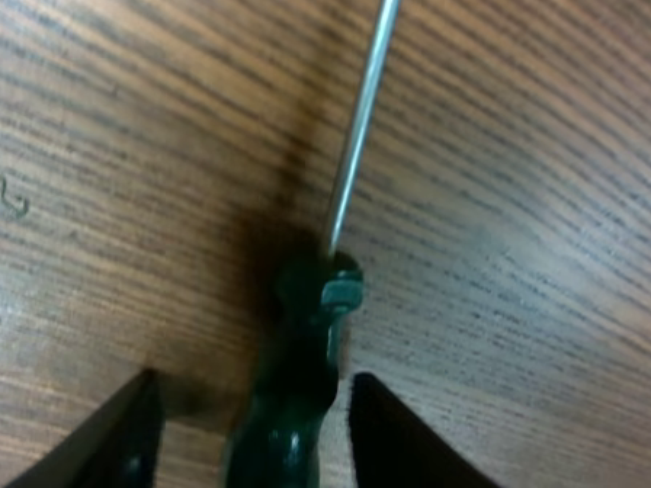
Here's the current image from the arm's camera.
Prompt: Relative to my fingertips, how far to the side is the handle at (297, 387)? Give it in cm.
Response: Right 0.8 centimeters

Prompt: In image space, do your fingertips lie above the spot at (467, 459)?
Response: Yes

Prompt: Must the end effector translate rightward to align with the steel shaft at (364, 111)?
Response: Yes

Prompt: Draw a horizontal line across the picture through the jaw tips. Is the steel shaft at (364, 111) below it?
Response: No

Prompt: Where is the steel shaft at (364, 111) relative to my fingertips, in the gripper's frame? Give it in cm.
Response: Right 1.9 centimeters, up 5.5 centimeters and forward 1.1 centimeters

